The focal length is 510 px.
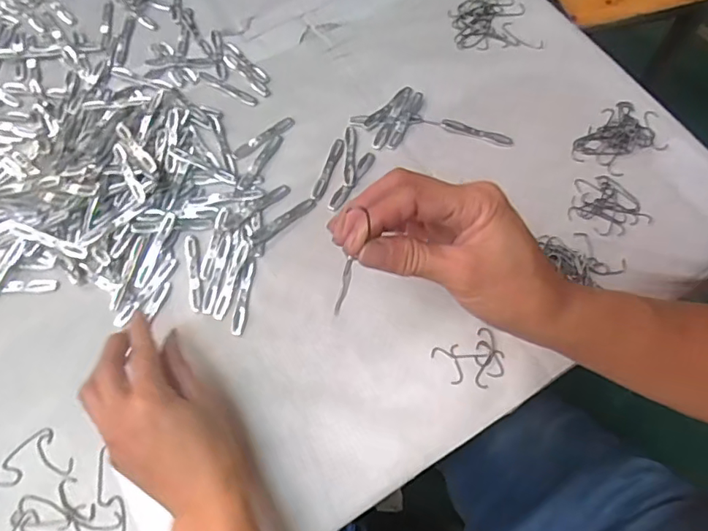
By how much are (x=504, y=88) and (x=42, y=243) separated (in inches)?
17.70

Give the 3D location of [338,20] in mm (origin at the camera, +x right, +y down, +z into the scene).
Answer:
(-17, -264, 553)

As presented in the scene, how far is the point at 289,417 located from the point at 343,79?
334 mm

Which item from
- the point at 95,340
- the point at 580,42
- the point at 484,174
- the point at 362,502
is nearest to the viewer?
the point at 362,502

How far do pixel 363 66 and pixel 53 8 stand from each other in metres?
0.342

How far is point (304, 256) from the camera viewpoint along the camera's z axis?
1.446ft

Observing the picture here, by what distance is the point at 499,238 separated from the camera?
246 mm

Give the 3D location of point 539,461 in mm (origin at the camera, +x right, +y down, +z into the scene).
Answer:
(180, 191, 497)

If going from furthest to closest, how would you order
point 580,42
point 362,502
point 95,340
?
point 580,42 → point 95,340 → point 362,502

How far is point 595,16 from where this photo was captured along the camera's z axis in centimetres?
79.4

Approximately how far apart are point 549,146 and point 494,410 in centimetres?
25.5

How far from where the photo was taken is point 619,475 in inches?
18.17

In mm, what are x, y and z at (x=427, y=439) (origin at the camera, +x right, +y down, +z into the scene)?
(56, 131, 385)

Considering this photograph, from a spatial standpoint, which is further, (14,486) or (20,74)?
(20,74)

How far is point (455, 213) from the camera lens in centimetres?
25.0

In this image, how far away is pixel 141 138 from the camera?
48.6 cm

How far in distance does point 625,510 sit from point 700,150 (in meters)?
0.333

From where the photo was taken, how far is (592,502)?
1.471 feet

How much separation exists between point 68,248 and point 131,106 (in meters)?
0.153

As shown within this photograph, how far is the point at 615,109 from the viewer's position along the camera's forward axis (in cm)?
50.4

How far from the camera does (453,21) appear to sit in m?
0.552

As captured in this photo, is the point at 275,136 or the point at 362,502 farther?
the point at 275,136
